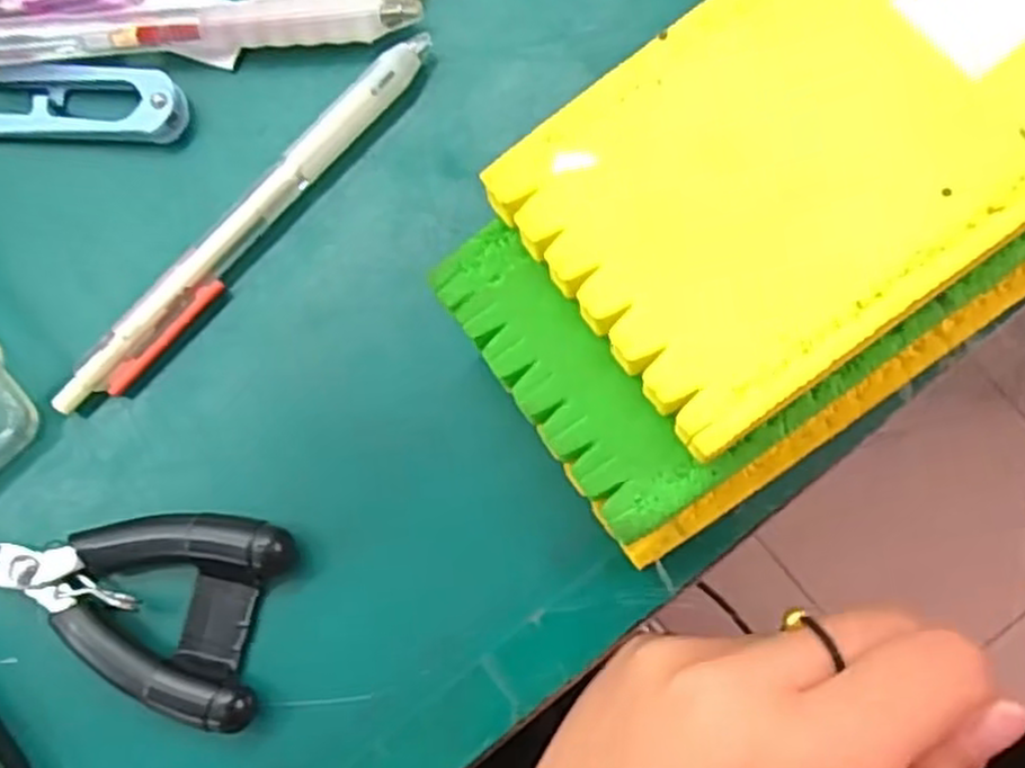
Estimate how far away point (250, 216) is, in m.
0.236
